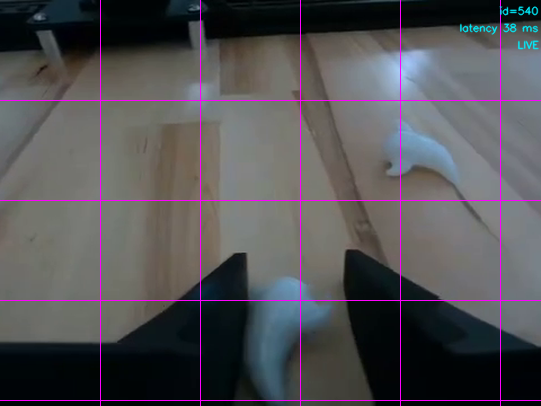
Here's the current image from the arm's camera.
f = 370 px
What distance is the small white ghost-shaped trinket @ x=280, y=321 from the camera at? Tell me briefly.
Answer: That's 3.6 inches.
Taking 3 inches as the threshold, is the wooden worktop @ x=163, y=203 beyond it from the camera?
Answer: Yes.
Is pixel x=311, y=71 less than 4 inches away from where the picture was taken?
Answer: No.
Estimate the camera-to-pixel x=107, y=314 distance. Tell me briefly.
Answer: Close to 4.0 inches.
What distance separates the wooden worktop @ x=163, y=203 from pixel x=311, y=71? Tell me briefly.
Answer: I'd say 5.1 inches.
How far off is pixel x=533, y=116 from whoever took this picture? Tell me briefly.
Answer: 6.9 inches.
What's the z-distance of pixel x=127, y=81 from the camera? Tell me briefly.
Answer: It's about 8.4 inches away.
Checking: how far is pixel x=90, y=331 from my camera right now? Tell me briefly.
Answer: 3.8 inches, roughly.
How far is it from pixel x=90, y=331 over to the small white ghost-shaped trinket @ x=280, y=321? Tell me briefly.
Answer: It comes to 2.0 inches.
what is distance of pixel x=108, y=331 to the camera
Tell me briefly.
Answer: Roughly 3.8 inches from the viewpoint.
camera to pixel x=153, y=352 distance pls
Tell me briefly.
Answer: Close to 1.5 inches.
